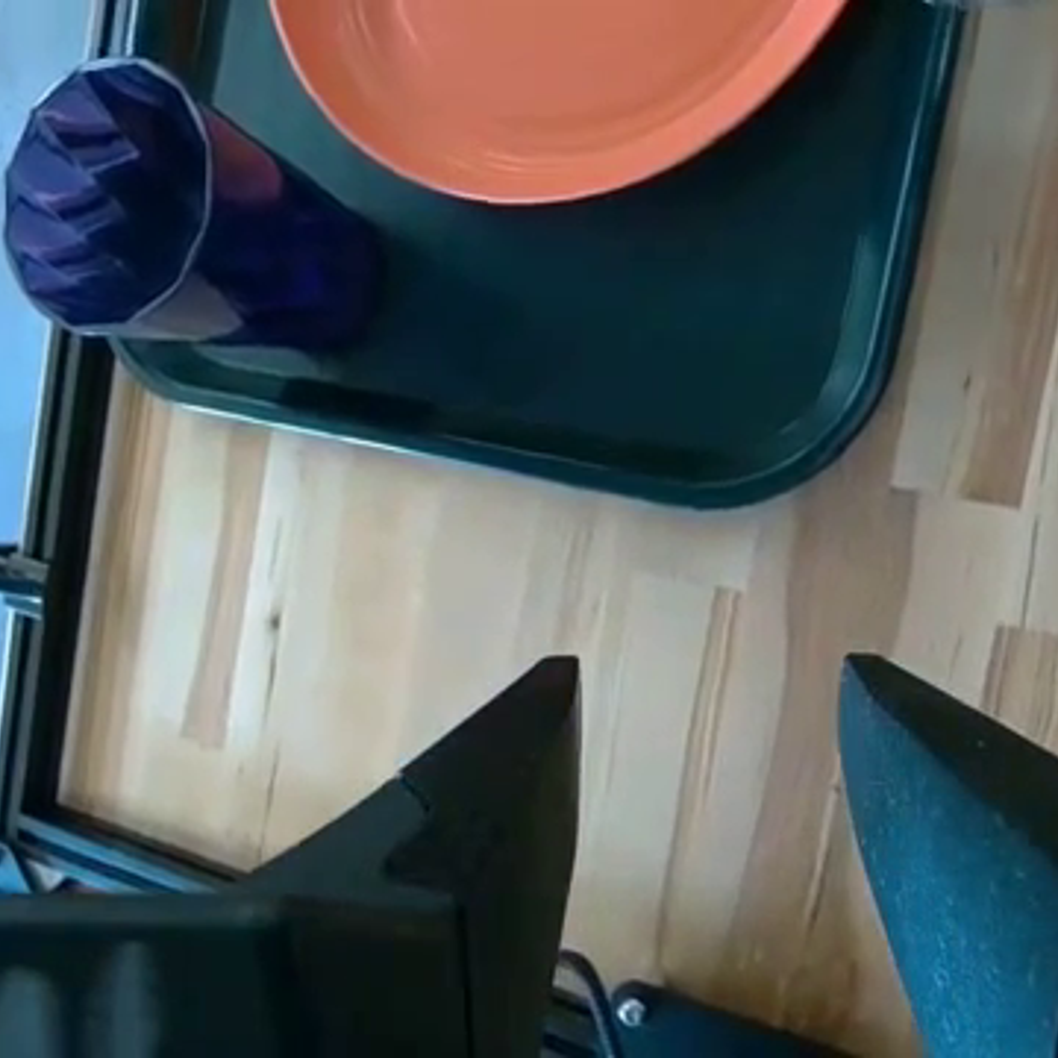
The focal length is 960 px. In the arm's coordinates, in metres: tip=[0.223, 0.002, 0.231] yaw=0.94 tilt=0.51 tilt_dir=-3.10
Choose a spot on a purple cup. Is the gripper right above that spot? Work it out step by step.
Purple cup: at (142, 230)
Spot straight below the gripper: (891, 615)
Error right in the image ≈ -0.255 m
Error up in the image ≈ 0.142 m
Image right, in the arm's axes = (cos(yaw), sin(yaw)) = (cos(0.94), sin(0.94)) = (0.590, 0.808)
Image up, in the arm's axes = (-sin(yaw), cos(yaw)) = (-0.808, 0.590)
Move = error right * image right + error up * image up = -0.255 * (0.590, 0.808) + 0.142 * (-0.808, 0.590) = (-0.265, -0.122) m
New position = tip + move = (0.223, 0.002) + (-0.265, -0.122) = (-0.042, -0.120) m
Length of the move = sqrt((-0.265)^2 + (-0.122)^2) = 0.292 m
Lined up (within 0.02 m)? 0.292 >= 0.02, so no
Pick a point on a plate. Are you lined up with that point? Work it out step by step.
Plate: at (521, 101)
Spot straight below the gripper: (891, 615)
Error right in the image ≈ -0.137 m
Error up in the image ≈ 0.203 m
Image right, in the arm's axes = (cos(yaw), sin(yaw)) = (cos(0.94), sin(0.94)) = (0.590, 0.808)
Image up, in the arm's axes = (-sin(yaw), cos(yaw)) = (-0.808, 0.590)
Move = error right * image right + error up * image up = -0.137 * (0.590, 0.808) + 0.203 * (-0.808, 0.590) = (-0.245, 0.009) m
New position = tip + move = (0.223, 0.002) + (-0.245, 0.009) = (-0.022, 0.011) m
Length of the move = sqrt((-0.245)^2 + 0.009^2) = 0.245 m
Lined up (within 0.02 m)? 0.245 >= 0.02, so no
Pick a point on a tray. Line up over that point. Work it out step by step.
Tray: at (633, 339)
Spot straight below the gripper: (891, 615)
Error right in the image ≈ -0.094 m
Error up in the image ≈ 0.106 m
Image right, in the arm's axes = (cos(yaw), sin(yaw)) = (cos(0.94), sin(0.94)) = (0.590, 0.808)
Image up, in the arm's axes = (-sin(yaw), cos(yaw)) = (-0.808, 0.590)
Move = error right * image right + error up * image up = -0.094 * (0.590, 0.808) + 0.106 * (-0.808, 0.590) = (-0.141, -0.013) m
New position = tip + move = (0.223, 0.002) + (-0.141, -0.013) = (0.082, -0.011) m
Length of the move = sqrt((-0.141)^2 + (-0.013)^2) = 0.142 m
Already lined up (within 0.02 m)? 0.142 >= 0.02, so no
